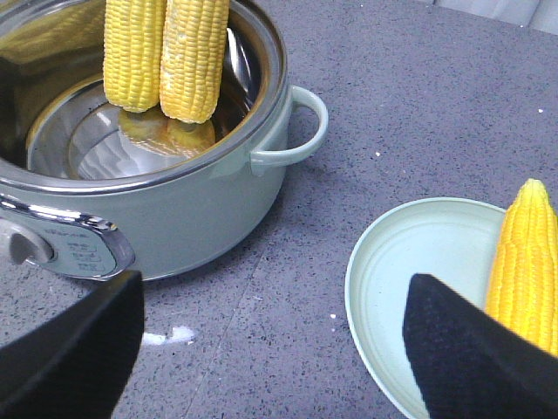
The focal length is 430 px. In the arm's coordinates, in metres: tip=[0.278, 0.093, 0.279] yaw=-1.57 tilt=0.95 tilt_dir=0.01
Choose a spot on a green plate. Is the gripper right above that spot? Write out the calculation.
Green plate: pixel (410, 254)
Spot straight below the gripper: (272, 410)
Offset right in the image ≈ 0.114 m
Offset up in the image ≈ 0.119 m
Image right, in the arm's axes = (cos(yaw), sin(yaw)) = (cos(-1.57), sin(-1.57)) = (0.001, -1.000)
Image up, in the arm's axes = (-sin(yaw), cos(yaw)) = (1.000, 0.001)
Move = offset right × image right + offset up × image up = 0.114 × (0.001, -1.000) + 0.119 × (1.000, 0.001) = (0.119, -0.114) m
Goal = tip + move = (0.278, 0.093) + (0.119, -0.114) = (0.397, -0.021) m
Length of the move = √(0.119² + (-0.114)²) = 0.165 m
Lined up (within 0.02 m)? 0.165 ≥ 0.02, so no
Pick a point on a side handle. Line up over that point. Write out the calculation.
Side handle: pixel (305, 123)
Spot straight below the gripper: (272, 410)
Offset right in the image ≈ 0.031 m
Offset up in the image ≈ 0.279 m
Image right, in the arm's axes = (cos(yaw), sin(yaw)) = (cos(-1.57), sin(-1.57)) = (0.001, -1.000)
Image up, in the arm's axes = (-sin(yaw), cos(yaw)) = (1.000, 0.001)
Move = offset right × image right + offset up × image up = 0.031 × (0.001, -1.000) + 0.279 × (1.000, 0.001) = (0.279, -0.031) m
Goal = tip + move = (0.278, 0.093) + (0.279, -0.031) = (0.557, 0.062) m
Length of the move = √(0.279² + (-0.031)²) = 0.281 m
Lined up before moving (within 0.02 m)? 0.281 ≥ 0.02, so no
